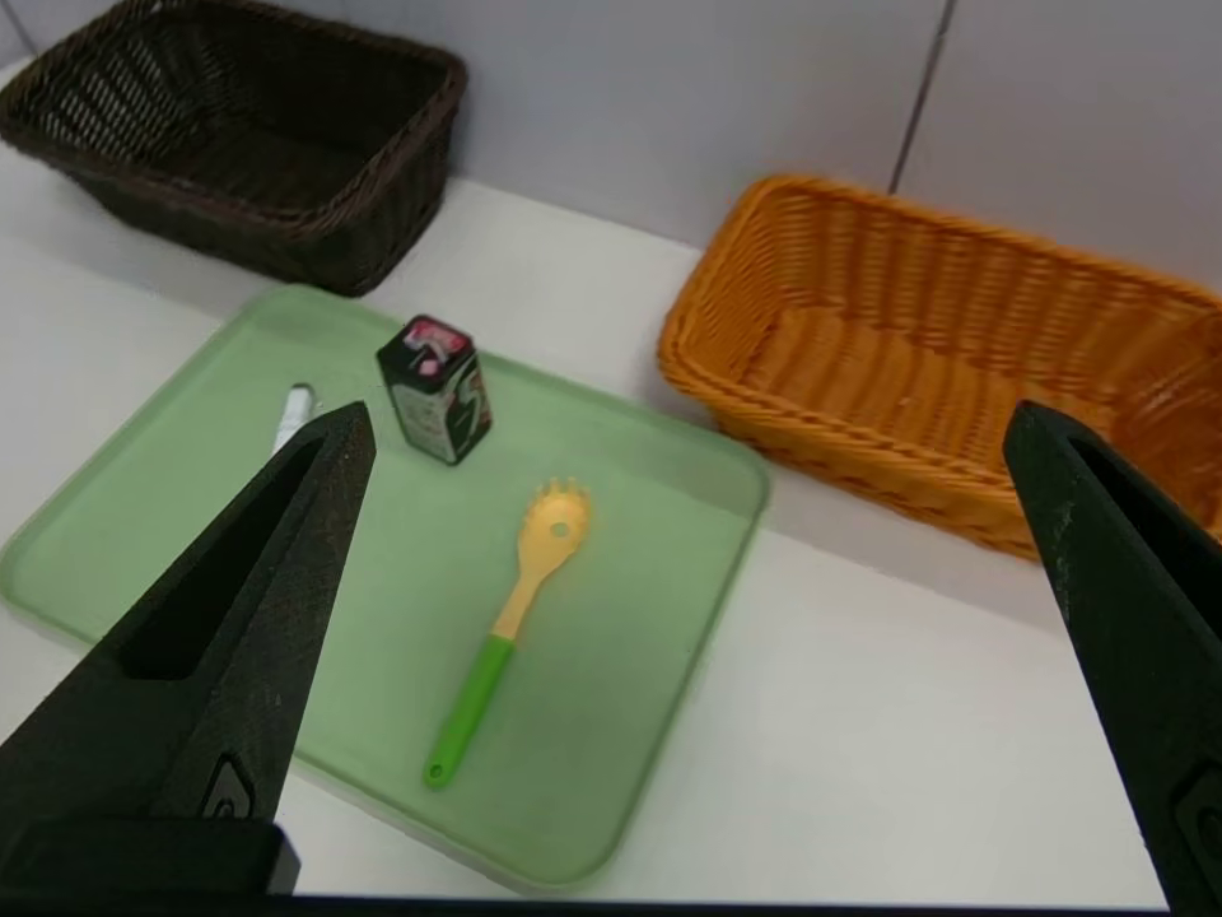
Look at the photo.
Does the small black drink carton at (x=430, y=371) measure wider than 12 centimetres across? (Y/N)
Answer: N
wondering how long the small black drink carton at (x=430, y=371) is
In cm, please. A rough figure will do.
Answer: 9 centimetres
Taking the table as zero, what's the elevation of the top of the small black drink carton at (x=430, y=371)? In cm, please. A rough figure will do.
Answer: 8 centimetres
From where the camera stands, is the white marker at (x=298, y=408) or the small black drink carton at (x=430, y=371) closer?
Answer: The small black drink carton
